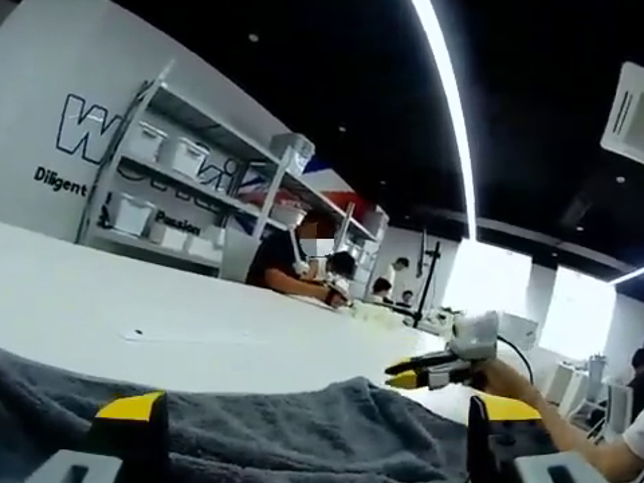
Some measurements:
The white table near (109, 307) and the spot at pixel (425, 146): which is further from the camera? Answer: the spot at pixel (425, 146)
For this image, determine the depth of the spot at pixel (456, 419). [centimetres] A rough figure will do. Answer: about 36 cm
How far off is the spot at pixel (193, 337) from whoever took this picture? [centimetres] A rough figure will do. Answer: about 39 cm
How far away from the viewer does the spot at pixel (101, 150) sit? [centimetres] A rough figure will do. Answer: about 178 cm
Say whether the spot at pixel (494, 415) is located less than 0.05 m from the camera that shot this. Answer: no
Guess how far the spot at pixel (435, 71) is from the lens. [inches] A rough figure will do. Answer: about 80 in
